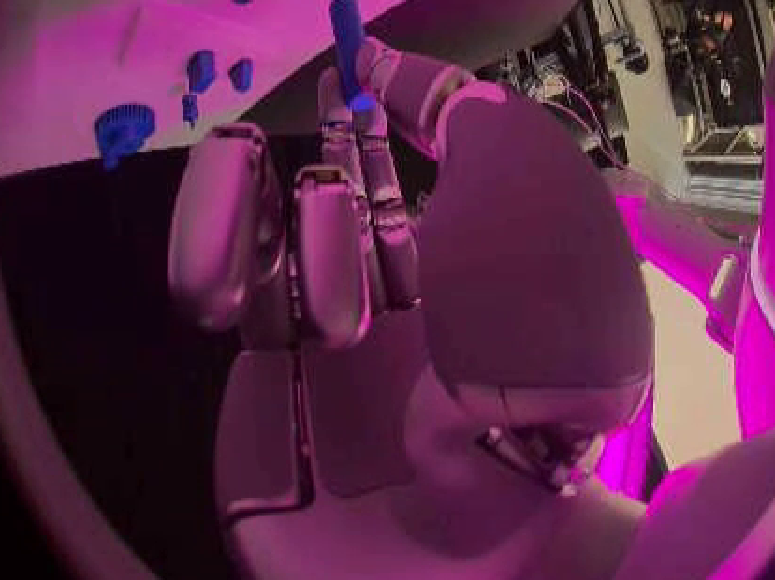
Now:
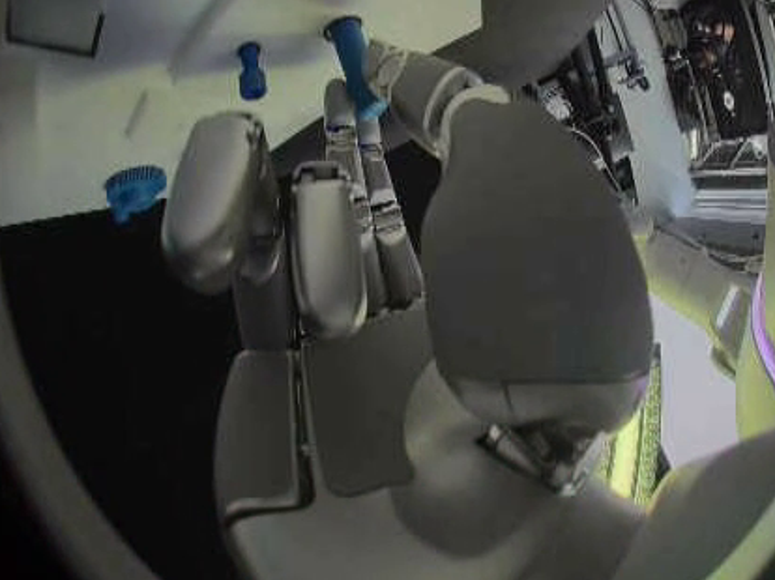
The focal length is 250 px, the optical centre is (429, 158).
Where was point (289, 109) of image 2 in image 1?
[278, 39]
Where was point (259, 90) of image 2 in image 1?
out of view
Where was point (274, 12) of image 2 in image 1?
out of view
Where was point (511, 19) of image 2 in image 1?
out of view
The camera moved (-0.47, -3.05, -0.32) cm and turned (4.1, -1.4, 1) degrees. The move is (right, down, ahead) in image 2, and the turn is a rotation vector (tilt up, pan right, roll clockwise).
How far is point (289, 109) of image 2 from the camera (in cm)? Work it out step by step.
Same point in image 1: (278, 39)
Lens distortion: too large to triangulate
Estimated depth ≈ 18.6 cm
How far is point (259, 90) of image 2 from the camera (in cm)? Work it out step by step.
Same point in image 1: out of view, so can't triangulate
Estimated depth ≈ 9.9 cm
